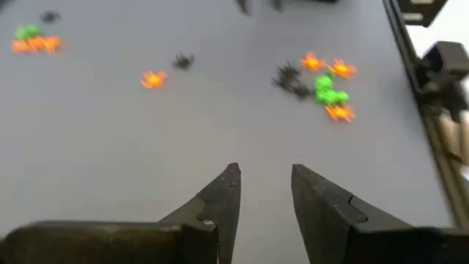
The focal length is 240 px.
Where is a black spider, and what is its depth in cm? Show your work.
Position in the image: (183, 62)
Edges: (174, 61), (193, 61)
Apparent size = 193 − 174 = 19 px
True size ≈ 2.8 cm
Depth = focal length × true size / apparent size = 240 × 2.8 / 19 = 35.4 cm
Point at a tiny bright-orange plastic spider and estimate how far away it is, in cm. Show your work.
Position in the image: (339, 113)
Edges: (329, 114), (354, 114)
Apparent size = 354 − 329 = 25 px
True size ≈ 2.9 cm
Depth = focal length × true size / apparent size = 240 × 2.9 / 25 = 27.8 cm
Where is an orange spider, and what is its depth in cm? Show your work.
Position in the image: (154, 80)
Edges: (141, 79), (165, 79)
Apparent size = 165 − 141 = 24 px
True size ≈ 3.4 cm
Depth = focal length × true size / apparent size = 240 × 3.4 / 24 = 34.0 cm
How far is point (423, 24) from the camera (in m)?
0.613
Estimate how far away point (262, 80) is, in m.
0.316
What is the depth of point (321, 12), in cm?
39.2
